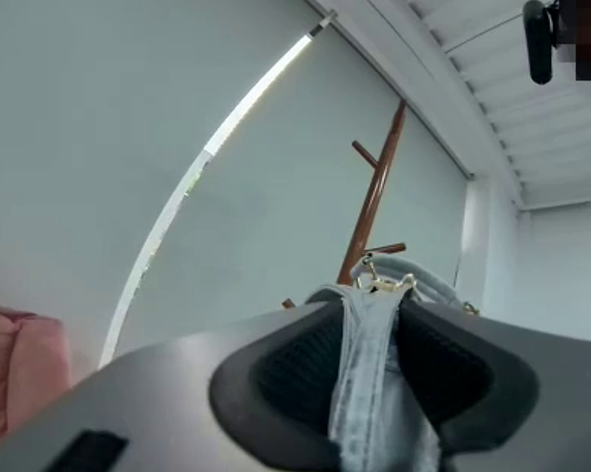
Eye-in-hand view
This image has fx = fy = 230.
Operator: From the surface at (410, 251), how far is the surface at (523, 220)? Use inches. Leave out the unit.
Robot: 79.8
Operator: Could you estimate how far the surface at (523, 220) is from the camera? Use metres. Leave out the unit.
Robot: 1.821
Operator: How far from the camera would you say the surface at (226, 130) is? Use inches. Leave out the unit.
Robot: 31.5
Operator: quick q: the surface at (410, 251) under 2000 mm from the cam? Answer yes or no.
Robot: Yes
